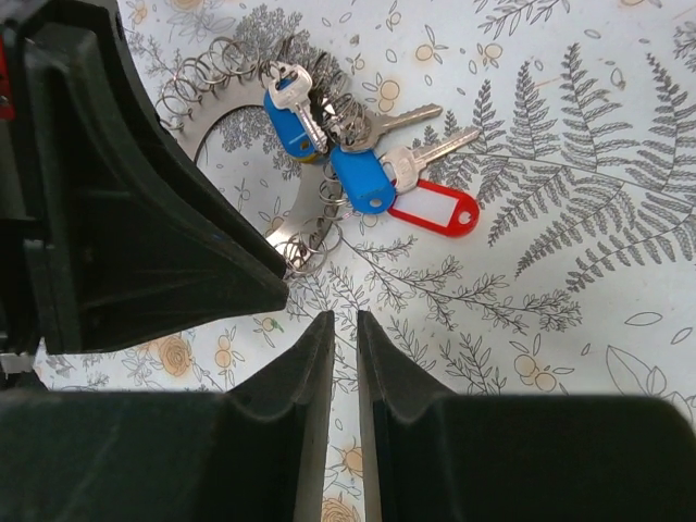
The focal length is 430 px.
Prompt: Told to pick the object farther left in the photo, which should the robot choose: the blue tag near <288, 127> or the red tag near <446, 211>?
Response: the blue tag

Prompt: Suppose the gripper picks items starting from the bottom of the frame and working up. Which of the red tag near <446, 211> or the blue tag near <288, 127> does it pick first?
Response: the red tag

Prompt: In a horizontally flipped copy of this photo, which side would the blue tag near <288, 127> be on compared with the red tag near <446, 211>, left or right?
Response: right

